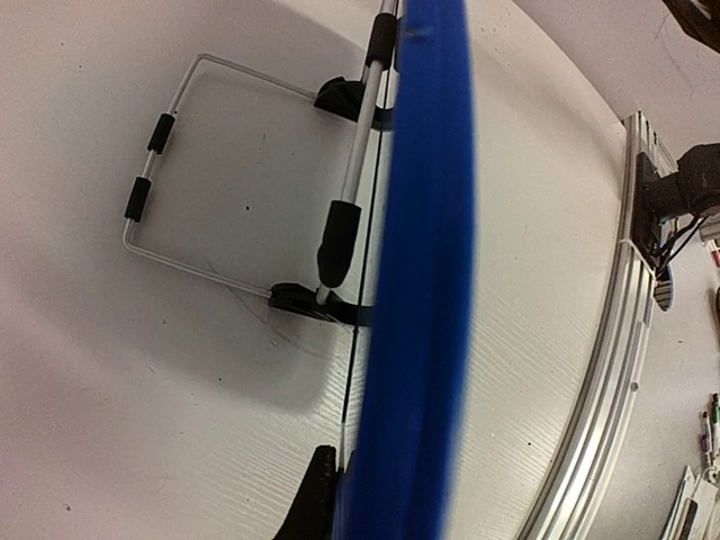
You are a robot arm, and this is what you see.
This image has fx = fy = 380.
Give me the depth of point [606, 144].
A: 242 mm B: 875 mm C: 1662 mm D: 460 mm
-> D
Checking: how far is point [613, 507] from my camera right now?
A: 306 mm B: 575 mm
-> A
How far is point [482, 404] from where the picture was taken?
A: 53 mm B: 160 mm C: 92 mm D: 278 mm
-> D
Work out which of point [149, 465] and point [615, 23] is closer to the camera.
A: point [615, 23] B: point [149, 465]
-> B
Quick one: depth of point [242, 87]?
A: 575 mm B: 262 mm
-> B
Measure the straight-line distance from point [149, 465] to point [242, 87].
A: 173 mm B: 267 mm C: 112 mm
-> B
